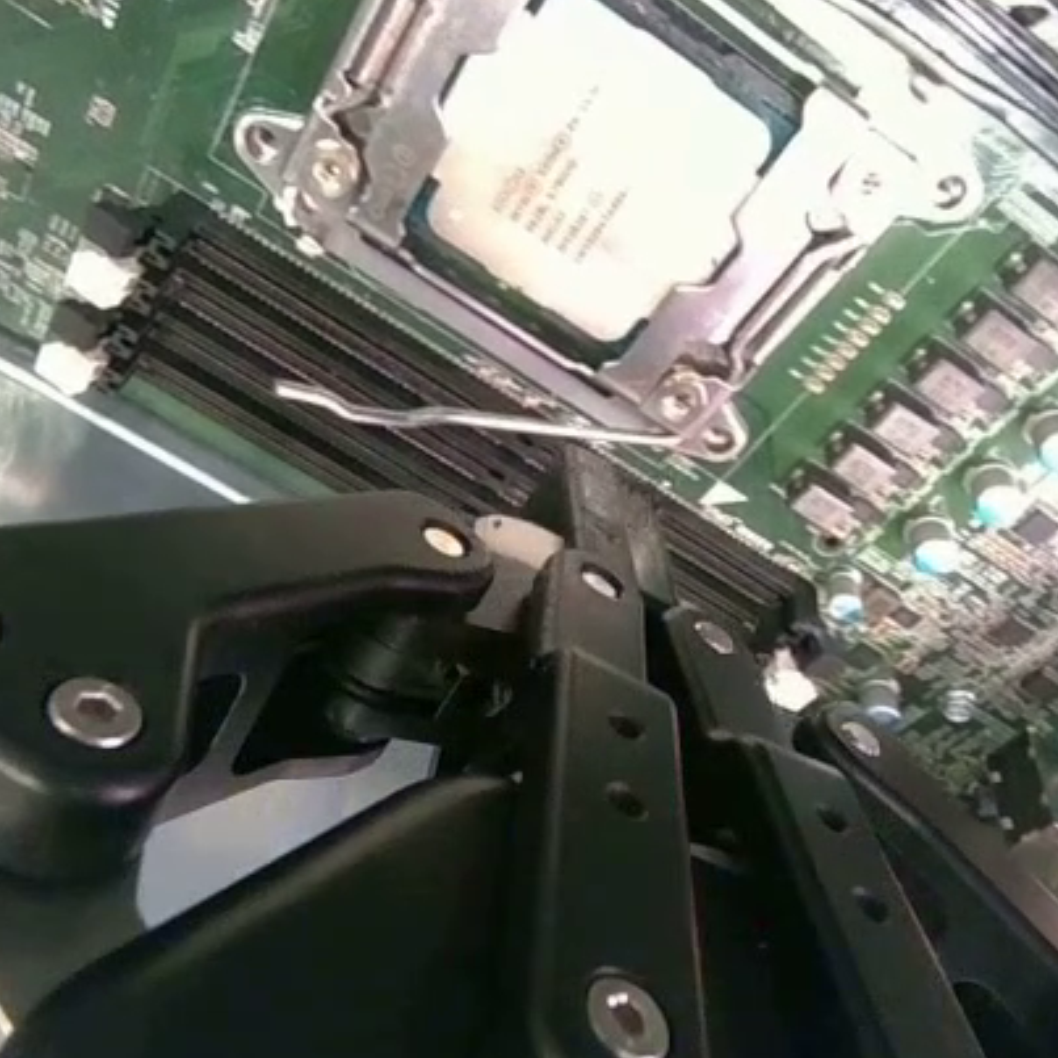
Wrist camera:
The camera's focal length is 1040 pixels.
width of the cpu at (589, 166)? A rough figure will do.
approximately 5 centimetres

